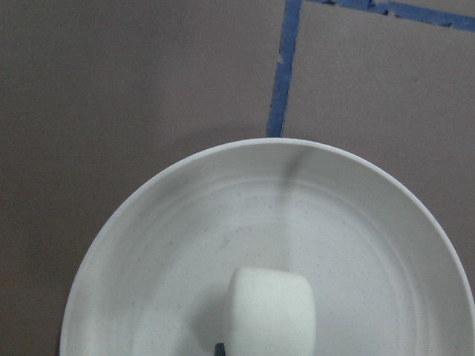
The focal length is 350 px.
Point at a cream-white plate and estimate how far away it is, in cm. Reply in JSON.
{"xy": [300, 207], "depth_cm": 19.2}
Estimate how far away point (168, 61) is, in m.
0.20
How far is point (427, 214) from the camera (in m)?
0.17
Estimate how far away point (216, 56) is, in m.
0.20
